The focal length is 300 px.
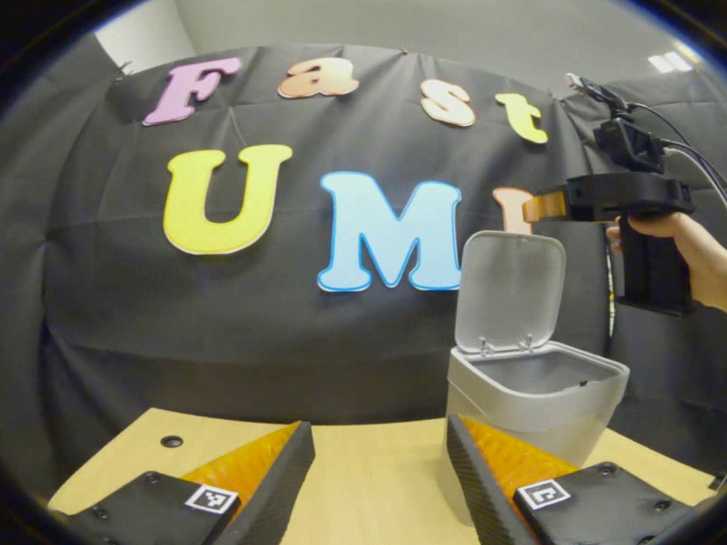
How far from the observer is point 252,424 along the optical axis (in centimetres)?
63.7

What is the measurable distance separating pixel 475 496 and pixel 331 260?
65.7 centimetres

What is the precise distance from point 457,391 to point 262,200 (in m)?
0.64

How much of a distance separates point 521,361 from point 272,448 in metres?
0.49

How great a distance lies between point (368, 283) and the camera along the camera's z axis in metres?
0.72

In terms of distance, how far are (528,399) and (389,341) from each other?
49.7 cm

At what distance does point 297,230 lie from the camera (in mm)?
700

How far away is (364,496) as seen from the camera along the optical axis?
0.38 meters

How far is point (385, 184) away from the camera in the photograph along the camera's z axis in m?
0.75

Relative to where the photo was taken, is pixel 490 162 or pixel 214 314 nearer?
pixel 214 314

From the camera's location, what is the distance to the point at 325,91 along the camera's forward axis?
0.75 meters

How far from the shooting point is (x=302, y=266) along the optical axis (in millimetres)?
697

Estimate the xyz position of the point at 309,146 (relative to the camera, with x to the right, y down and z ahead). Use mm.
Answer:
(-147, -392, 722)

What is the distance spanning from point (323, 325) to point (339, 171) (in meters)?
0.45

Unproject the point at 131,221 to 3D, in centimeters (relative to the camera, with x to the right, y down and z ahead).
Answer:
(-63.5, -17.7, 60.9)

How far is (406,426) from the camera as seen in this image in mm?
666

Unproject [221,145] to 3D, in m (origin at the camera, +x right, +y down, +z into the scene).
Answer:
(-0.392, -0.409, 0.676)

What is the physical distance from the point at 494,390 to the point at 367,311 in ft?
1.50

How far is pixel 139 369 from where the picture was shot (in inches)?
23.38
